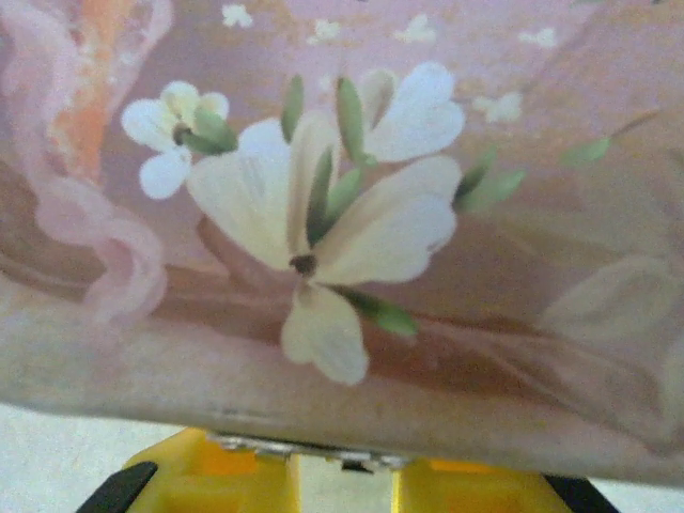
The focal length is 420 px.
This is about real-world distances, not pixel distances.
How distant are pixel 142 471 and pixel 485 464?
5.1 centimetres

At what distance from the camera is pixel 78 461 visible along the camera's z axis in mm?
123

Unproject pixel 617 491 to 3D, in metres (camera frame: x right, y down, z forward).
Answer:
(0.073, 0.061, 0.109)

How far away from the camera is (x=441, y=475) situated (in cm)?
6.1

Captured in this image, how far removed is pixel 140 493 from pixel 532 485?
54mm

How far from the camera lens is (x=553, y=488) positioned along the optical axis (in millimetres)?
58

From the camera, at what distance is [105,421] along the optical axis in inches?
4.87

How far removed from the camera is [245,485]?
59 millimetres

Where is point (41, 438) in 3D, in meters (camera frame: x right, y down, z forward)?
(-0.089, 0.054, 0.125)

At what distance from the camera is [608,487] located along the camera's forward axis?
10.9 cm

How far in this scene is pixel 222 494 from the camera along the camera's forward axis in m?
0.057

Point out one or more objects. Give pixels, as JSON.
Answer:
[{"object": "pink flower-printed tin box", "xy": [353, 214]}, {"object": "metal latch strip", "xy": [305, 448]}]

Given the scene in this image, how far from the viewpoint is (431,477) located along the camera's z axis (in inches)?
2.37
